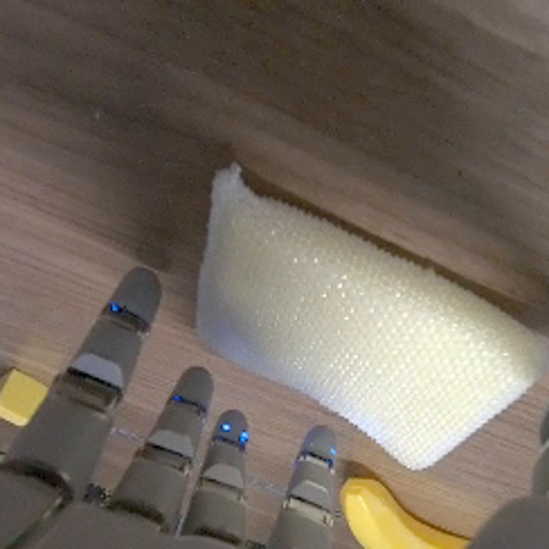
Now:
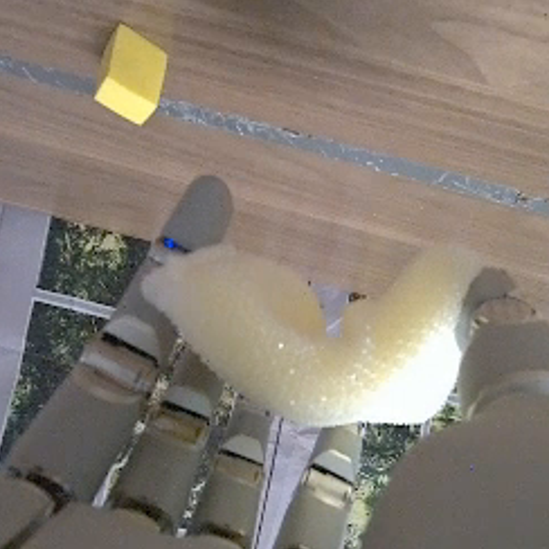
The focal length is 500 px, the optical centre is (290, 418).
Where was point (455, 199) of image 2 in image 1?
[268, 494]
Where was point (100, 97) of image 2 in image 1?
out of view
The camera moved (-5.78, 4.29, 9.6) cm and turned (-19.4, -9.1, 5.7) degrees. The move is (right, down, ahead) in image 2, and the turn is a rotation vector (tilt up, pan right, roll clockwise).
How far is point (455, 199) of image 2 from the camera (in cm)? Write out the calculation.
Match in image 1: (268, 494)
Lens distortion: small, but non-square pixels can throw off triangulation
Estimated depth: about 31.7 cm
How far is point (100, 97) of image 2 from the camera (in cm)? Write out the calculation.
Match in image 1: out of view, so can't triangulate
Estimated depth: about 24.7 cm
